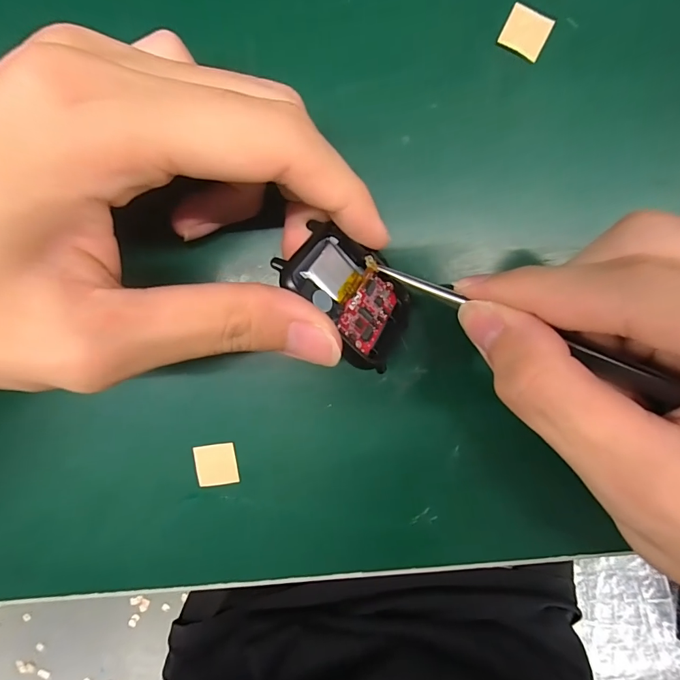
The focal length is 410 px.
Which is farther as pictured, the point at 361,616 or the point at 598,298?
the point at 361,616

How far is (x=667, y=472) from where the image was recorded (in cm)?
9.5

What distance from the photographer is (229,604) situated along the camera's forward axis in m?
0.344

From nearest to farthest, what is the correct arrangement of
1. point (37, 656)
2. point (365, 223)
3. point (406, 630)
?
point (365, 223) → point (406, 630) → point (37, 656)

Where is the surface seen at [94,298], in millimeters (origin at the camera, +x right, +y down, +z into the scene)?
(-58, -10, 97)

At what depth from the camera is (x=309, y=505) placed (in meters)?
0.157

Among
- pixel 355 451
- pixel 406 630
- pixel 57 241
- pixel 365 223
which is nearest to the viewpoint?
pixel 57 241

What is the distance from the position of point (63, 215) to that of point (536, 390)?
11.9 cm

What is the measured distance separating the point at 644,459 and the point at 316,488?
0.345ft

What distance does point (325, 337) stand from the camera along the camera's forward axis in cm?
11.5

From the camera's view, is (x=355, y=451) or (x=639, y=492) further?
(x=355, y=451)

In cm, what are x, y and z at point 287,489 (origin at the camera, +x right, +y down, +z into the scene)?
(-2.0, 5.7, 15.7)

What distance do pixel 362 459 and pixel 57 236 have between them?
4.66 inches

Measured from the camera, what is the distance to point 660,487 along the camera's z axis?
0.310 feet

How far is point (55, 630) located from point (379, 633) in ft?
3.349

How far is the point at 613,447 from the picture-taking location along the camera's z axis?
0.100m

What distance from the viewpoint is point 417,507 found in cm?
15.5

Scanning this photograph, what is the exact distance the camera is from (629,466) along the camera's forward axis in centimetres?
9.8

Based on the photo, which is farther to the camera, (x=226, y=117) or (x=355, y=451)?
(x=355, y=451)

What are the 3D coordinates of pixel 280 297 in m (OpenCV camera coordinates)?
(-0.016, -0.012, 0.113)

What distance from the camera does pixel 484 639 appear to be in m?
0.318

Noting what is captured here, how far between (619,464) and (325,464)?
95 millimetres

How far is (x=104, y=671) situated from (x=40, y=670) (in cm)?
15.9
